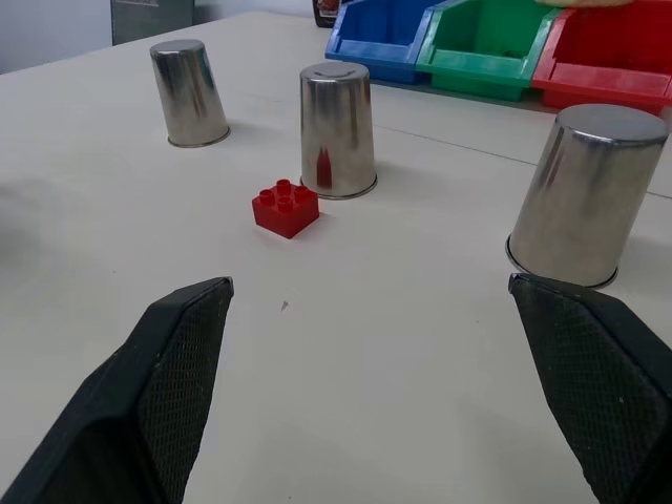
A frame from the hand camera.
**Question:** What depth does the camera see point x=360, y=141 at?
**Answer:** 29.6 cm, roughly.

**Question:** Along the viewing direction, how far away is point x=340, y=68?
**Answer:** 28.6 cm from the camera.

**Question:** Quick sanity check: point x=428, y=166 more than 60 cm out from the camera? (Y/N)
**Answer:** N

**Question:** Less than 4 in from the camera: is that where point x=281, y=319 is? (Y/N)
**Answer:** N

